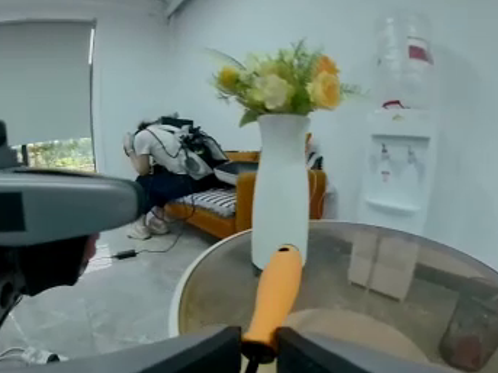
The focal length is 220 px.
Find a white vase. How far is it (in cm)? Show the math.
Pixel: (282, 192)
Opposite edges: (256, 190), (308, 192)
Span in the image = sqrt((308 - 256)^2 + (192 - 190)^2) = 52 px
Physical span: about 7.7 cm
Distance from the camera = focal length * physical span / span in the image = 220 * 7.7 / 52 = 32.6 cm
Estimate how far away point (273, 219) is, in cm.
32.4
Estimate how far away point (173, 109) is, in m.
2.87
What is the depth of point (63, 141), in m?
2.21
